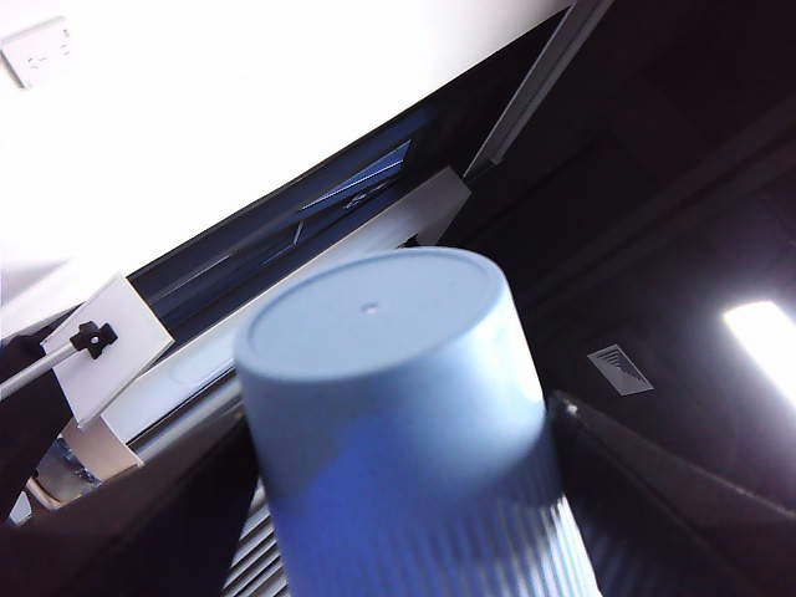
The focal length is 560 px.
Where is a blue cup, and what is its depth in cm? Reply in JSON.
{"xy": [387, 372], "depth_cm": 9.1}
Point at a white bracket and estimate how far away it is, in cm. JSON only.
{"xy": [111, 346], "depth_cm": 104.6}
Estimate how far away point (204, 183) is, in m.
1.421
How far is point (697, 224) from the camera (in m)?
2.628
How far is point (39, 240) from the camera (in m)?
1.162
